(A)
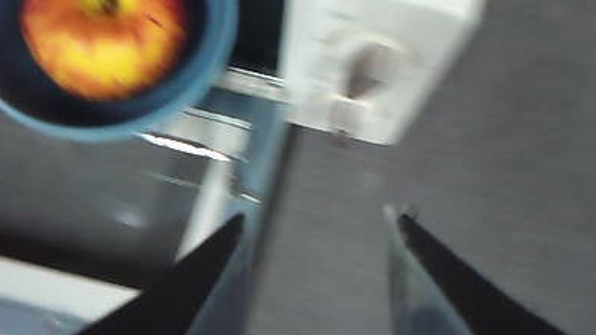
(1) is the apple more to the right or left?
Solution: Left.
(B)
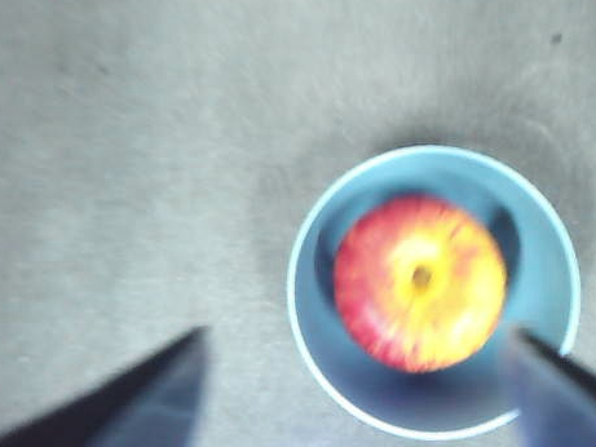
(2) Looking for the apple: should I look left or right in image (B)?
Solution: Right.
